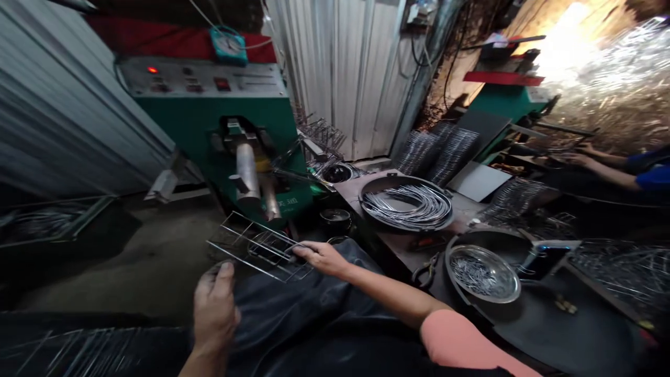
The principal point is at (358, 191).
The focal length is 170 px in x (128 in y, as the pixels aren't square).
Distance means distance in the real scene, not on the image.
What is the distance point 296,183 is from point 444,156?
1.321 m

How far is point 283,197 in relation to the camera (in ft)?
2.847

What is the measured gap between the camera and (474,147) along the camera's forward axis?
135.9 cm

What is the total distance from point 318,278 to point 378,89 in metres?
1.534

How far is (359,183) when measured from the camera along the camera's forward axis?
844mm

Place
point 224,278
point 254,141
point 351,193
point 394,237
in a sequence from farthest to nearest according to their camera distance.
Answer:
1. point 351,193
2. point 394,237
3. point 254,141
4. point 224,278

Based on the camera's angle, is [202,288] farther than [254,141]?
No

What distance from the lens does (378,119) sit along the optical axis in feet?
4.602

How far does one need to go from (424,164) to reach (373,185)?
3.772 ft

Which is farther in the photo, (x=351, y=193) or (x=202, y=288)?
(x=351, y=193)

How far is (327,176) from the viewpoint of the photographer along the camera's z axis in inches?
55.81

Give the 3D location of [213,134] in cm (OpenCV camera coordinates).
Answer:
(-42.7, -22.2, 48.9)

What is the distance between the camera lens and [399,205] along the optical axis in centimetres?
76.9

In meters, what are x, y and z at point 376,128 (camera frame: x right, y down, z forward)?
(0.162, -0.732, 1.459)

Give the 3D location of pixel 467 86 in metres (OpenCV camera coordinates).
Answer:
(1.274, -1.619, 1.931)

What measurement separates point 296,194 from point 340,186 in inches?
9.92

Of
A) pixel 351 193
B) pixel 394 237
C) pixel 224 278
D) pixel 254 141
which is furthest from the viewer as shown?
pixel 351 193

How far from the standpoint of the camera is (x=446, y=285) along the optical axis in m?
0.517

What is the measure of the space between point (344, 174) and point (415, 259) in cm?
85.5

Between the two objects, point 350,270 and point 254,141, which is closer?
point 350,270

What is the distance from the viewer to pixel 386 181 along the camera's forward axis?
79.3cm

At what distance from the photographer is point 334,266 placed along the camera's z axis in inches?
11.59

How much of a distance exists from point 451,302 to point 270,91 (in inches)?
39.11
